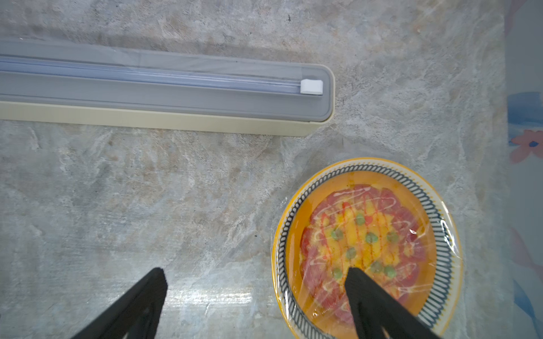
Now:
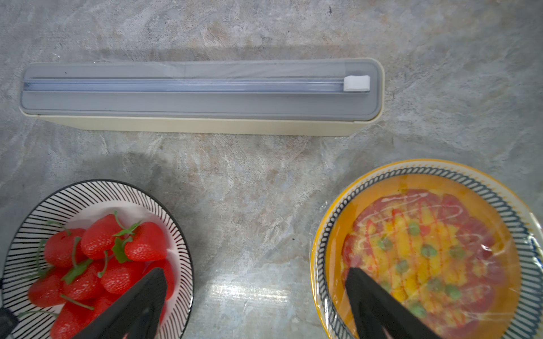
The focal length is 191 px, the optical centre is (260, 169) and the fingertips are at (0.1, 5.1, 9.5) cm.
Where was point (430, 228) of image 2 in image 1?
[372, 218]
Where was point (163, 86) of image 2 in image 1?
[114, 74]
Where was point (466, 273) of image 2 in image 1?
[399, 254]
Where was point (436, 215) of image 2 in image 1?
[377, 206]
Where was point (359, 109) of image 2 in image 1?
[313, 111]
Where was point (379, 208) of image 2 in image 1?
[332, 202]
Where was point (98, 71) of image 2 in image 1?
[27, 48]
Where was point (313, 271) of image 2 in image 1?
[274, 265]
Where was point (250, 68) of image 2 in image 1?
[211, 63]
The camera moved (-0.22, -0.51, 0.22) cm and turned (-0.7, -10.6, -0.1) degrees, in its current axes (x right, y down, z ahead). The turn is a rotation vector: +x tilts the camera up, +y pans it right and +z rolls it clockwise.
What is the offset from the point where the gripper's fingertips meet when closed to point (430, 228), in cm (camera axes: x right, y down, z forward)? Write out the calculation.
Match in image 1: (372, 218)
Lens distortion: small
With the camera's turn undone = (372, 218) rotated by (0.7, 10.6, 0.1) degrees = (425, 223)
Shift in x = 425 - 430 = -5 px, too small to triangulate
Estimated depth ≈ 19.3 cm
Right of the camera ≈ 17.3 cm
Down from the camera ≈ 5.6 cm
Offset = (right, down, depth) - fingertips = (17.3, 5.6, 19.3) - (0.1, 5.1, 9.5) = (17.2, 0.5, 9.8) cm
Between the fingers? no
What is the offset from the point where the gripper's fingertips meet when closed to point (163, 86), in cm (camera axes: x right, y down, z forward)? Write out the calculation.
Match in image 1: (114, 74)
Lens distortion: small
With the camera's turn undone = (114, 74) rotated by (0.7, 10.6, 0.1) degrees = (163, 82)
Shift in y = 82 - 86 = -4 px, too small to triangulate
Estimated depth ≈ 18.2 cm
Right of the camera ≈ -9.2 cm
Down from the camera ≈ -7.4 cm
Offset = (right, down, depth) - fingertips = (-9.2, -7.4, 18.2) - (0.1, 5.1, 9.5) = (-9.3, -12.5, 8.7) cm
Between the fingers? no
